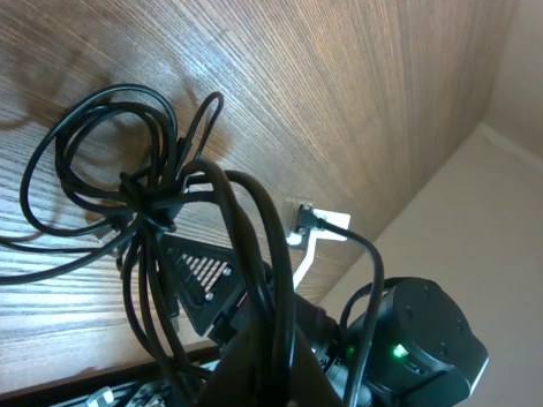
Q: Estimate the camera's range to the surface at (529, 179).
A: 90.1 centimeters
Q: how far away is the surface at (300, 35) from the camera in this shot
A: 28.9 centimeters
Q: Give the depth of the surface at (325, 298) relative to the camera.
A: 100.3 centimeters
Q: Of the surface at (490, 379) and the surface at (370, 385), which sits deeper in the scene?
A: the surface at (490, 379)
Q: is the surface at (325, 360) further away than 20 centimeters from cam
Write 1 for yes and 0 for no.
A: 1
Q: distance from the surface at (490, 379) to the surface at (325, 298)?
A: 41.5 centimeters
